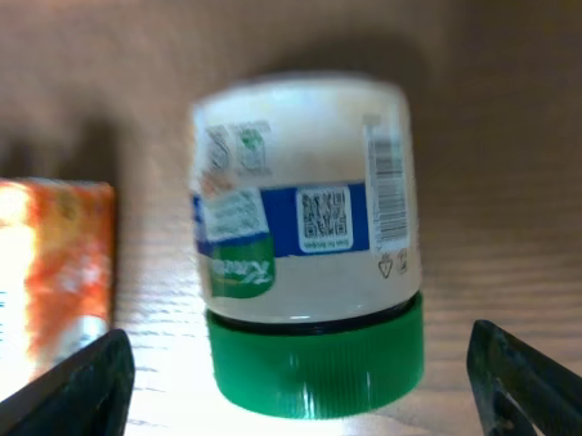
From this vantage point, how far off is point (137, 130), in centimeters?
About 16.7 cm.

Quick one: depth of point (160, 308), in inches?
It's roughly 6.8 in from the lens.

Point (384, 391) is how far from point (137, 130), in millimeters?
That's roughly 131 mm.

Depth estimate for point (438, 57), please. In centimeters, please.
15.7 cm from the camera.

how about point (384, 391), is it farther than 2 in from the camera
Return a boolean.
True

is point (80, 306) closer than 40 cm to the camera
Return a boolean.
True

